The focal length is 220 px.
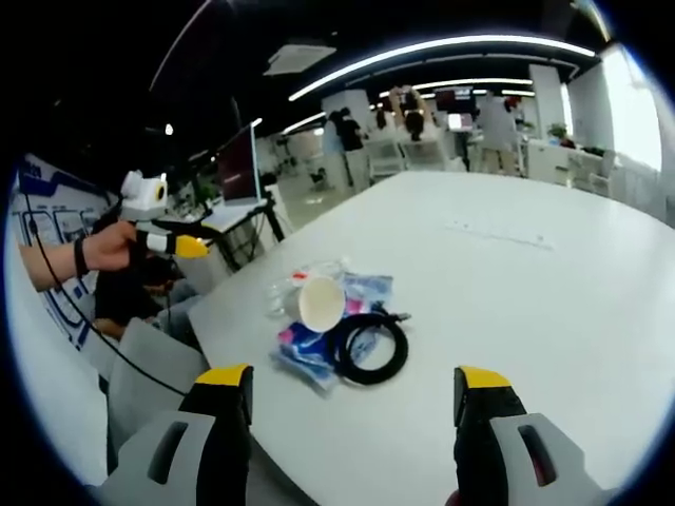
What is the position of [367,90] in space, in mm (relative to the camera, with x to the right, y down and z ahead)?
(458, -3824, 3817)

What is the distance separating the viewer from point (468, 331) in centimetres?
26.6

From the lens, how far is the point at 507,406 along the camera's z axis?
5.5 cm

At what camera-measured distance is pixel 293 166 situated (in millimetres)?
4539

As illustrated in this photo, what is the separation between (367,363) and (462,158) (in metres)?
2.678

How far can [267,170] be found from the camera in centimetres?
453.8

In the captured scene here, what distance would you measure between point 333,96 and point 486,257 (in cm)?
518.7

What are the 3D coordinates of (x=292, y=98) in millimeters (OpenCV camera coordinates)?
(-1233, -3764, 3963)

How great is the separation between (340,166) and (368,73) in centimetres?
247.0

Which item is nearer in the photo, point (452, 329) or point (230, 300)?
point (452, 329)

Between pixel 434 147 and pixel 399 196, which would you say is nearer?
pixel 399 196

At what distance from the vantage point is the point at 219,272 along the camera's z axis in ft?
5.066

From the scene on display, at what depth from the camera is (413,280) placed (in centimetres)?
38.6

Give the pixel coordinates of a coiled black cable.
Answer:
[369,348]

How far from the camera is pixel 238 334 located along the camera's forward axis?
376 millimetres

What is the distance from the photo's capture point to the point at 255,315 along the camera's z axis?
415 mm

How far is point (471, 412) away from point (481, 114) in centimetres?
294.3

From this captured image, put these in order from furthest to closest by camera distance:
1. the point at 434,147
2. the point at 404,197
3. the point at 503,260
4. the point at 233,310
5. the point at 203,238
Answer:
the point at 434,147 > the point at 404,197 > the point at 233,310 > the point at 503,260 > the point at 203,238
